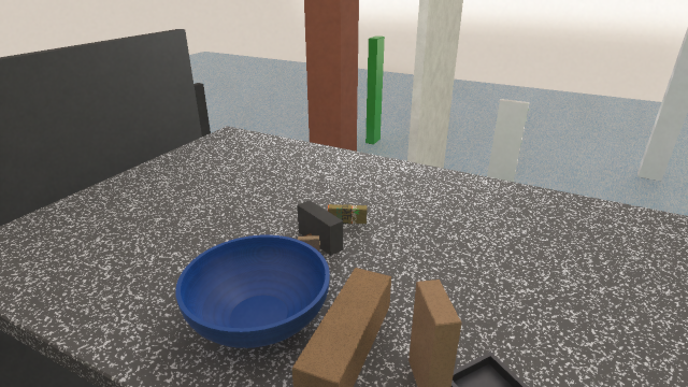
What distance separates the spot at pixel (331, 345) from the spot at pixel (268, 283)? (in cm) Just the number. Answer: 14.9
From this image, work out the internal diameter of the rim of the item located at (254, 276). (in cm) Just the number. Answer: 14.2
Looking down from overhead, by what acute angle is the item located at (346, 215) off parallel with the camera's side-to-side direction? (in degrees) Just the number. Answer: 3
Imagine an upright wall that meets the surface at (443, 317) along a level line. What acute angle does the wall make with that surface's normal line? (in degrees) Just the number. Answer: 1
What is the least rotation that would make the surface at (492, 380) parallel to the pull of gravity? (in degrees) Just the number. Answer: 90
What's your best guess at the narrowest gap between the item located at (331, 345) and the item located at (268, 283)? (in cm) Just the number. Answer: 0.9
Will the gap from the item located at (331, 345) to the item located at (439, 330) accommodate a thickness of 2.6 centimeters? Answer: yes
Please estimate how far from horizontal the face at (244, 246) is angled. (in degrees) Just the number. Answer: 81
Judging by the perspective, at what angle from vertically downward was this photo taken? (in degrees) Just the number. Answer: 62
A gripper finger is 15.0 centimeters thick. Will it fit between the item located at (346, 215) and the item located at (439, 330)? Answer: yes
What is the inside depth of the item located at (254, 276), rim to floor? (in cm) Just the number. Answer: 5.1
